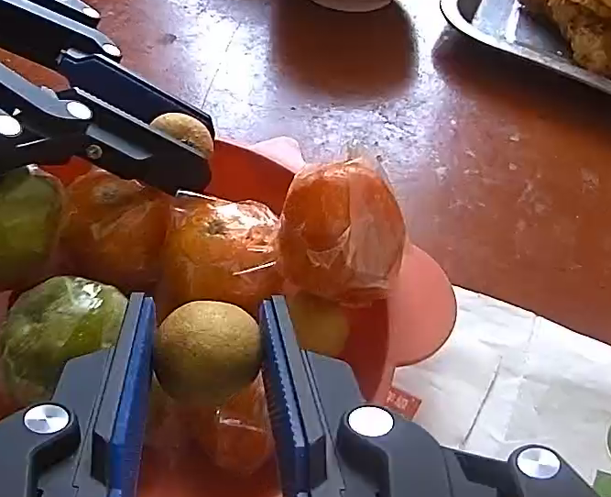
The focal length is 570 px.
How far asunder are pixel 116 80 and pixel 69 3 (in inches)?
1.85

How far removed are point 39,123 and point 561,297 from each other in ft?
0.646

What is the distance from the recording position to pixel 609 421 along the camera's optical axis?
169mm

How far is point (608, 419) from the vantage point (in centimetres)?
17.0

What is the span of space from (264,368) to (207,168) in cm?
8.6

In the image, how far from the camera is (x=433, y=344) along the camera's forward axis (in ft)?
0.535

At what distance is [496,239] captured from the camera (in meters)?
0.225

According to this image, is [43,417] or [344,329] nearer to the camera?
[43,417]

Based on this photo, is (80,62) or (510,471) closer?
(510,471)

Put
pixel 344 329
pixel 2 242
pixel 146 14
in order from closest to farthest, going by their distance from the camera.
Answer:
1. pixel 2 242
2. pixel 344 329
3. pixel 146 14

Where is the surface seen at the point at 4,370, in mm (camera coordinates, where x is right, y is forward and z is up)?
(-75, 126, -33)

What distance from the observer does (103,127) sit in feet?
0.526

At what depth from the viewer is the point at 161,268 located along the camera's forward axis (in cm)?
17.3

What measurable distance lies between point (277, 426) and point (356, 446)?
19 millimetres

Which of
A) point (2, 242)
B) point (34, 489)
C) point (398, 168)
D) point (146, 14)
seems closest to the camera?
point (34, 489)

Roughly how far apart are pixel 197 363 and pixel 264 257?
2.35 inches

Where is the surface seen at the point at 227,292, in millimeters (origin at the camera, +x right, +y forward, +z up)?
(-22, 162, -13)

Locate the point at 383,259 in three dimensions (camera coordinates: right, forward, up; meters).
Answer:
(0.021, 0.151, -0.003)

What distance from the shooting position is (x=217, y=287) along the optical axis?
0.533 feet

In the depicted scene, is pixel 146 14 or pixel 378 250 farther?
pixel 146 14

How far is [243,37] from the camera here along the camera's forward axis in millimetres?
305

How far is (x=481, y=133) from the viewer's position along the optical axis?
265 mm

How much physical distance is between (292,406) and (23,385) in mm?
73
